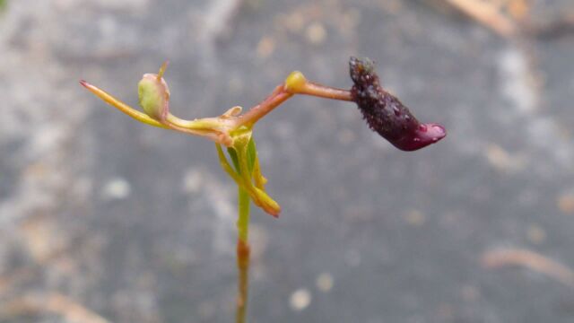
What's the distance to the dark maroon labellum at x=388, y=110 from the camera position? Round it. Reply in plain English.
The range from the camera to the dark maroon labellum at x=388, y=110 is 0.10 metres.

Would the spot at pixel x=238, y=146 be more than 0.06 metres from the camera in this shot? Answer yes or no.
yes

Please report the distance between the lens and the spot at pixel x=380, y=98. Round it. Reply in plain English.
The depth at the spot at pixel x=380, y=98 is 0.10 metres.

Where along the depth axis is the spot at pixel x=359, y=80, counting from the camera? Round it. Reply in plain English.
Relative to the camera, the spot at pixel x=359, y=80 sits at a depth of 0.10 metres.

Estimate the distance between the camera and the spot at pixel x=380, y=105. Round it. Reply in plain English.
From where the picture was taken, the spot at pixel x=380, y=105 is about 0.10 metres away.

